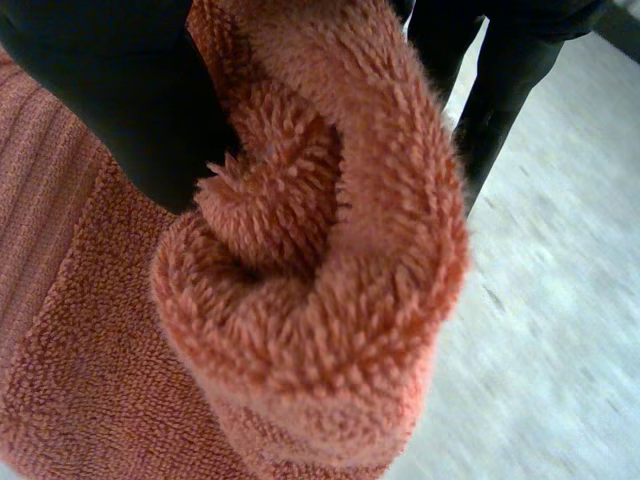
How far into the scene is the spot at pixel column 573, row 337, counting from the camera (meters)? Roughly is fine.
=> 0.62 m
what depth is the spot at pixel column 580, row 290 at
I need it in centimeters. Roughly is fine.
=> 67 cm
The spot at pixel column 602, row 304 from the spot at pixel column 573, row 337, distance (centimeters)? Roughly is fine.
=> 10 cm
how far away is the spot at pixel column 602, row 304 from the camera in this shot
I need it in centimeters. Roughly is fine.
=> 67 cm
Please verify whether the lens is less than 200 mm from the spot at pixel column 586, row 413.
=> no
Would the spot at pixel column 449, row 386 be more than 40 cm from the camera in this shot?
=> yes
